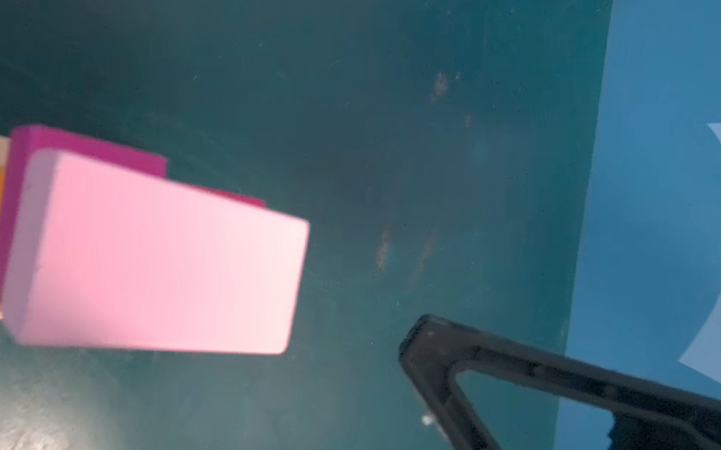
1. does the camera sit more than 20 cm from the surface at 120,322
no
2. distance camera the surface at 652,295
57.6 cm
3. From this vantage point, how far off is the surface at 629,27?
59.0 cm
4. How far back from the lens is the surface at 79,322?
7.1 cm
